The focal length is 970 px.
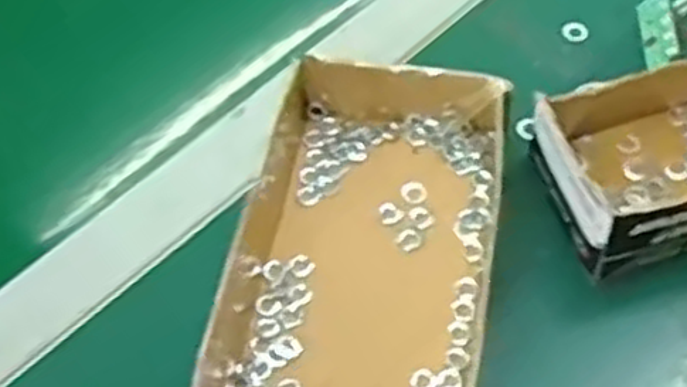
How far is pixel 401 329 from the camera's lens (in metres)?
0.40

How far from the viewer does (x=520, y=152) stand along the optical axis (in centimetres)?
44.2

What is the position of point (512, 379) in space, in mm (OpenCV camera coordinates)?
(71, 78, 398)

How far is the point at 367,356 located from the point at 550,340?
3.10 inches

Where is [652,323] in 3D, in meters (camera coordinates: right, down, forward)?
(0.133, 0.056, 0.410)

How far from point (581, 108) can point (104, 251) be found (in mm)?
226

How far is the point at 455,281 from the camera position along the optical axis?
41.1 centimetres

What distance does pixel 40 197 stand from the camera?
0.97 meters

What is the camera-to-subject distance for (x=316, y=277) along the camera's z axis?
0.42 meters

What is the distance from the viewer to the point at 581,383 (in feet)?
1.31

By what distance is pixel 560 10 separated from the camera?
28.06 inches

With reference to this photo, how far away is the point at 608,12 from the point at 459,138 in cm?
31.1

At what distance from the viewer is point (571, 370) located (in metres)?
0.40

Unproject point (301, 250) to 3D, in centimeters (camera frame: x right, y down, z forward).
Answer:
(-1.9, 2.5, 42.7)

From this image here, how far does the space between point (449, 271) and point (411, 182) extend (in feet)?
0.16

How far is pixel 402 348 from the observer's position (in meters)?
0.40

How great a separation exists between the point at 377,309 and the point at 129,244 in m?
0.12

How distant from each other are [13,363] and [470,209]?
20.6cm
